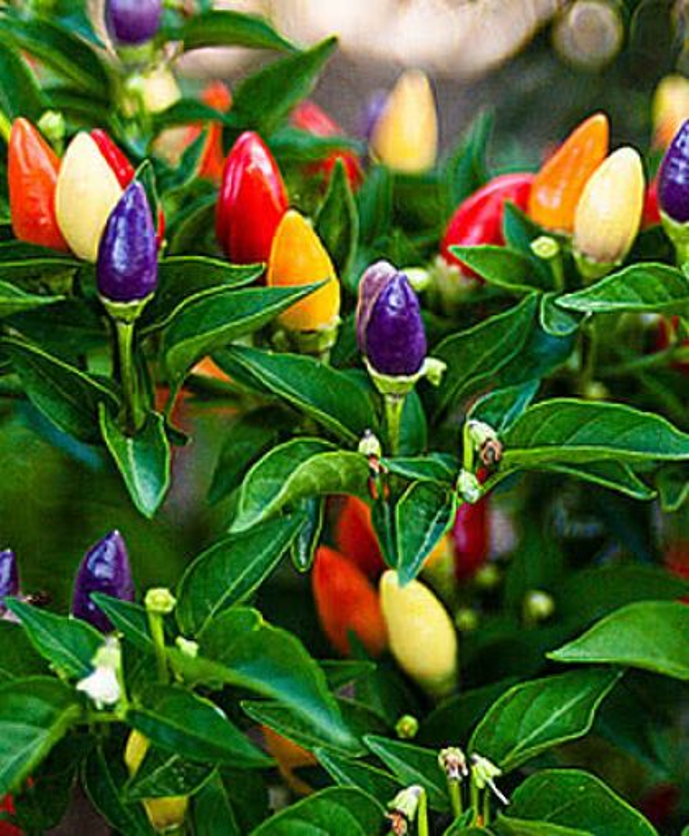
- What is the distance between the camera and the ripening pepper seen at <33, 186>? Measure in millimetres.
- The camera is 475 millimetres from the ripening pepper seen at <33, 186>.
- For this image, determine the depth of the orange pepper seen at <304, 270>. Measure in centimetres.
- Its depth is about 47.8 centimetres.
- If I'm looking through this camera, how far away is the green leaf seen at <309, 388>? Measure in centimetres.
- I'd estimate 46.0 centimetres.
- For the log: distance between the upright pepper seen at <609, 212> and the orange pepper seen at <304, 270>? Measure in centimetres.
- approx 6.4 centimetres
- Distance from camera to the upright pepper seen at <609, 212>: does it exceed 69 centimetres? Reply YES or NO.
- NO
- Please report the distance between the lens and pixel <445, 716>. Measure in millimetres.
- Approximately 494 millimetres.
